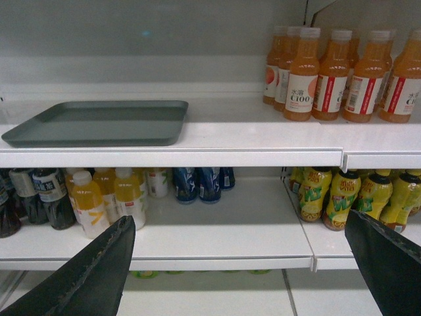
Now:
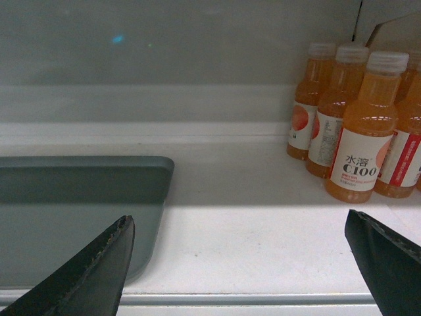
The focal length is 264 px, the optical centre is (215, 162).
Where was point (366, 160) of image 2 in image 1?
[302, 91]
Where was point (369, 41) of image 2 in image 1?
[311, 24]
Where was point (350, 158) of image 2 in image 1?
[293, 91]
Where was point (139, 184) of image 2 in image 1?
[166, 113]
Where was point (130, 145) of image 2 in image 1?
[155, 99]
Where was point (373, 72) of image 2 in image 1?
[303, 39]
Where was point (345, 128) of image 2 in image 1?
[290, 73]
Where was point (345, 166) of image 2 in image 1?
[291, 97]
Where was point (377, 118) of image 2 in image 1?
[307, 65]
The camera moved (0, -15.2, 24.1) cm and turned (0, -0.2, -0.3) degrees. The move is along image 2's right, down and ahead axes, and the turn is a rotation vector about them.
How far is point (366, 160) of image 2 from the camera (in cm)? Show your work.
Same point in image 1: (302, 91)
Lens distortion: small
With the camera's turn undone = (302, 91) rotated by (0, 0.2, 0.3) degrees = (303, 91)
Parallax in y = 91 − 160 = -69 px
Pixels from centre = 91 − 162 = -71 px
Depth = (focal length × move down − pixels from centre × move ahead) ÷ parallax = (264 × (-15.2) − (-71) × 24.1) ÷ (-69) = (-4012.8 − (-1711.1)) ÷ (-69) = -2301.7 ÷ (-69) = 33.4 cm
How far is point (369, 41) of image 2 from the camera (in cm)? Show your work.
Same point in image 1: (311, 24)
Lens distortion: small
With the camera's turn undone = (311, 24) rotated by (0, 0.2, 0.3) degrees = (313, 24)
Parallax in x = 313 − 369 = -56 px
Pixels from centre = 313 − 215 = 98 px
Depth = (focal length × move right − pixels from centre × move ahead) ÷ parallax = (264 × 0 − 98 × 24.1) ÷ (-56) = (0 − 2361.8) ÷ (-56) = -2361.8 ÷ (-56) = 42.2 cm
